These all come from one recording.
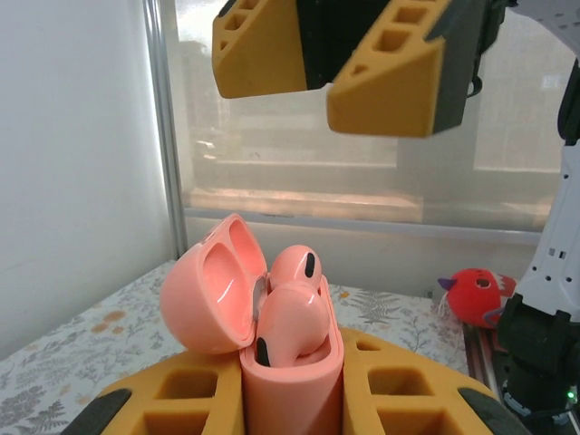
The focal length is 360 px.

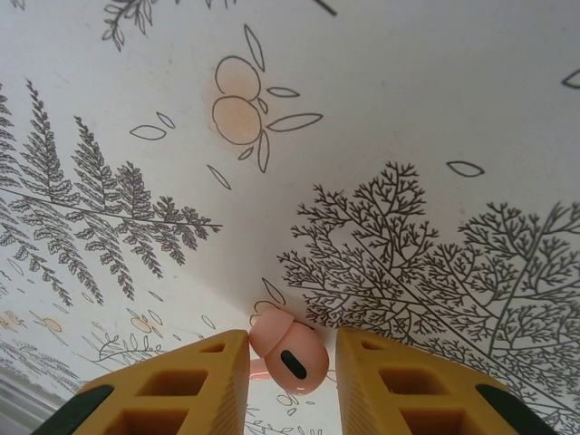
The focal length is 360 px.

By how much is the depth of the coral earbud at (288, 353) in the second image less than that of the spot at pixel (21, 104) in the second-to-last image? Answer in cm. 52.2 centimeters.
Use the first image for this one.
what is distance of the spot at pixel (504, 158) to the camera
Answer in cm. 71.5 centimeters.
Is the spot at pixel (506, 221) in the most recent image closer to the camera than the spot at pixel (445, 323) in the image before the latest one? Yes.
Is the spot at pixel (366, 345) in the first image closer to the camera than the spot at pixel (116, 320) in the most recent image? Yes.
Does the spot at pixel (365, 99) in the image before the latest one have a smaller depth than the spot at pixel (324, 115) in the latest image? No.
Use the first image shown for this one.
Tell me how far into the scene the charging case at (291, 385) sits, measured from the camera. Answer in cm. 6.5 centimeters.
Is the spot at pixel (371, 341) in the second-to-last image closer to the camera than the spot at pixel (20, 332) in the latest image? Yes.
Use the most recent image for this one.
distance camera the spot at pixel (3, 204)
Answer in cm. 11.1 centimeters.
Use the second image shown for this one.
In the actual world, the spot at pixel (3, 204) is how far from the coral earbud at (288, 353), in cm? 10.0 centimeters.
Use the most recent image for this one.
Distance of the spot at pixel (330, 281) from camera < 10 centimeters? Yes.
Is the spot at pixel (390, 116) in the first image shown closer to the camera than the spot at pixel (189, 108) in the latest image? No.
